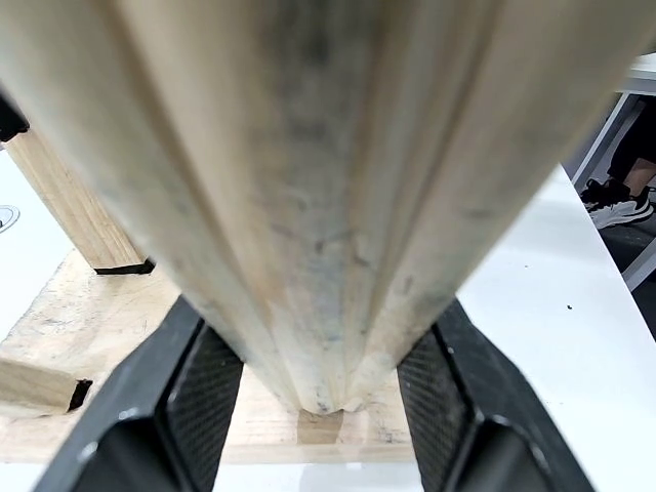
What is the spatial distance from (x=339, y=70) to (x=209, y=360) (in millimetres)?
58

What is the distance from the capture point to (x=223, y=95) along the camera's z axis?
3.3 cm

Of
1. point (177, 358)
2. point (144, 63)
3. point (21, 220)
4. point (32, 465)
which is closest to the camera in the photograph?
point (144, 63)

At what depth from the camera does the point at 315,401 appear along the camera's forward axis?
0.329 feet

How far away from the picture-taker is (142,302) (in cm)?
19.4

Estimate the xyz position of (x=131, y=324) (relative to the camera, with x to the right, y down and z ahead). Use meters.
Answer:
(-0.116, 0.036, 0.184)

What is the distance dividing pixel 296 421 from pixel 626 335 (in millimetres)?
219

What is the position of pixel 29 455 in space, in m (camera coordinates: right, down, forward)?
(-0.142, 0.091, 0.143)

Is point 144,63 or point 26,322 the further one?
point 26,322

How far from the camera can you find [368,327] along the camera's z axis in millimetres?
63

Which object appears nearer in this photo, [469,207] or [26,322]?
[469,207]

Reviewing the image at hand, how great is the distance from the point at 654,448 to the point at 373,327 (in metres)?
0.20

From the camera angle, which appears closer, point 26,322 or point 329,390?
point 329,390

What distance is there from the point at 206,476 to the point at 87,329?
16.3cm

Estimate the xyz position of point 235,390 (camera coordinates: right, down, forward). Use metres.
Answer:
(-0.023, 0.031, 0.077)

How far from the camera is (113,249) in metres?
0.19

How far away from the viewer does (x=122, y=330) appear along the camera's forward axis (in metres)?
0.18

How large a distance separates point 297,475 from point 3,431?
149 mm

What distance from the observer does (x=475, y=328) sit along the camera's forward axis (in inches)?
2.50

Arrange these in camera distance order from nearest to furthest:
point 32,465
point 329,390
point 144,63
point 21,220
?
point 144,63
point 329,390
point 32,465
point 21,220

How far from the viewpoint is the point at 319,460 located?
13.9 centimetres

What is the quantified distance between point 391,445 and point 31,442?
17.0 centimetres

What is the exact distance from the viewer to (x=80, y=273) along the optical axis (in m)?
0.21
